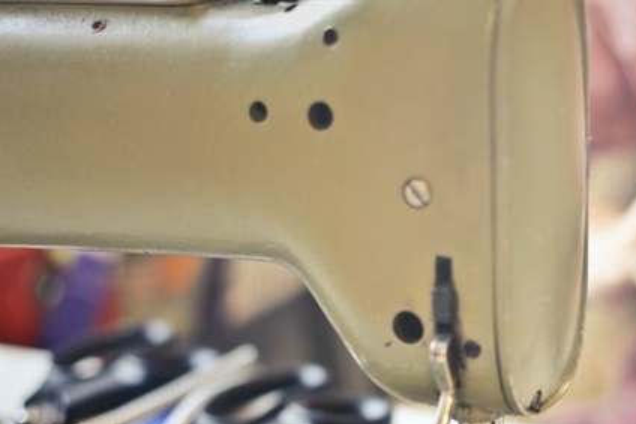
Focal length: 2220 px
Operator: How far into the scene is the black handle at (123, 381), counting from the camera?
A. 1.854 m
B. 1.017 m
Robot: B
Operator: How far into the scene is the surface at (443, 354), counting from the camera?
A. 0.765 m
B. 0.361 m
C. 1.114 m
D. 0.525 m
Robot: A
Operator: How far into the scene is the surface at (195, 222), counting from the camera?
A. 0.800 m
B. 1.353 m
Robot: A
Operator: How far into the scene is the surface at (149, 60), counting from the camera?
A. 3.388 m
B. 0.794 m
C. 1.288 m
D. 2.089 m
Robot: B
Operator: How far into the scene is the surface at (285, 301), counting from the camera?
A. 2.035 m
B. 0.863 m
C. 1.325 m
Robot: C
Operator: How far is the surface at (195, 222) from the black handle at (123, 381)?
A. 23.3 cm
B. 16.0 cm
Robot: A
